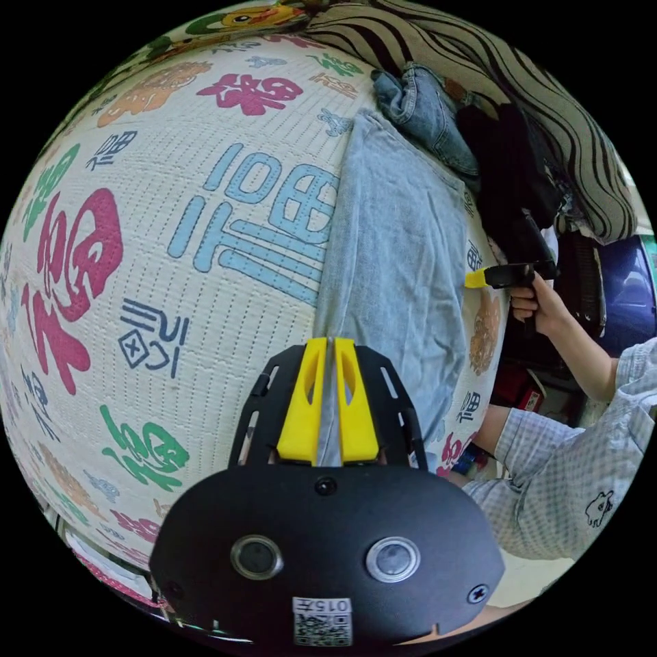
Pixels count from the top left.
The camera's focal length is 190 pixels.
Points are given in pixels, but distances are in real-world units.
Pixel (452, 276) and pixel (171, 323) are 14.5 in apart.
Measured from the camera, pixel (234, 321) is 6.2 in away.
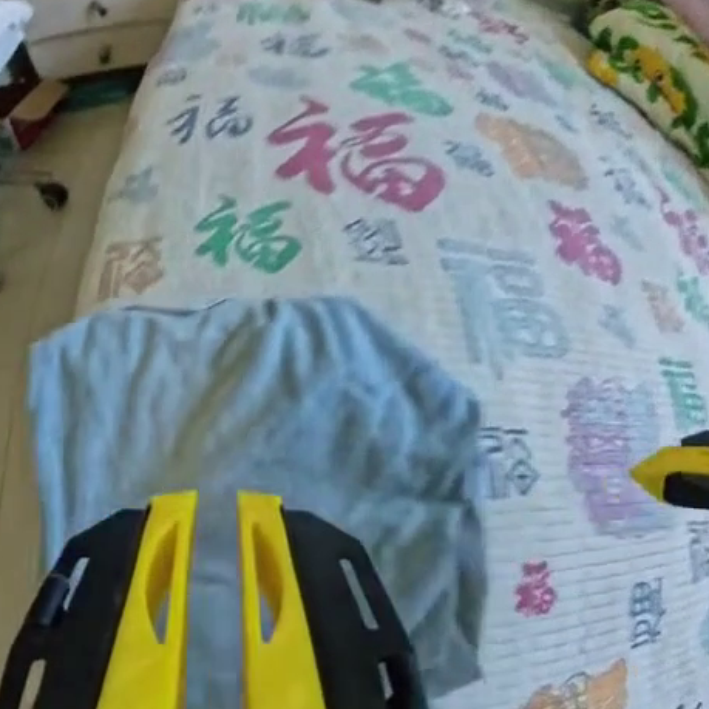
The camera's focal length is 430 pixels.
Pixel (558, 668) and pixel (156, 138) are 32.7 in apart.
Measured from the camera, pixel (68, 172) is 47.6 in away.
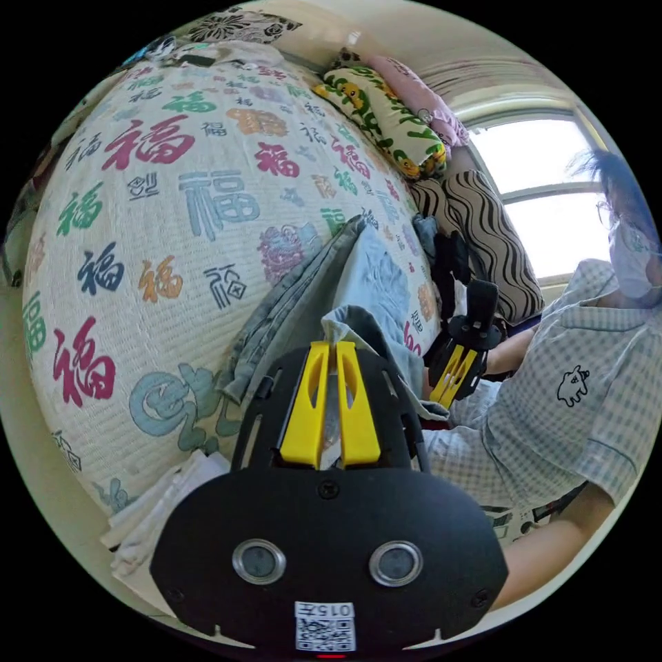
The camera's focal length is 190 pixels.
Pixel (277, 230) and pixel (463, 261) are 41.9 in apart.
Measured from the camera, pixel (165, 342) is 8.9 in away.
